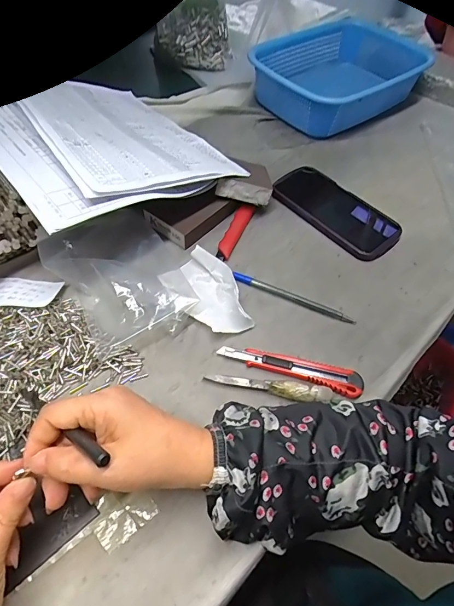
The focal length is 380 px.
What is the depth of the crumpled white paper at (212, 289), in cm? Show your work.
Edge pixels: (196, 244), (246, 331)
True size across the line of sight ~ 10.4 cm
Apparent size = sqrt((246 - 196)**2 + (331 - 244)**2) = 100 px
Depth = focal length * true size / apparent size = 380 * 10.4 / 100 = 39.5 cm
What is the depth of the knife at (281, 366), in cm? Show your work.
Edge pixels: (221, 346), (363, 391)
True size across the line of sight ~ 14.1 cm
Apparent size = sqrt((363 - 221)**2 + (391 - 346)**2) = 149 px
Depth = focal length * true size / apparent size = 380 * 14.1 / 149 = 36.0 cm
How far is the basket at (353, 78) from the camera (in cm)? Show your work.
Edge pixels: (256, 101), (429, 48)
True size across the line of sight ~ 30.1 cm
Apparent size = sqrt((429 - 256)**2 + (101 - 48)**2) = 181 px
Depth = focal length * true size / apparent size = 380 * 30.1 / 181 = 63.2 cm
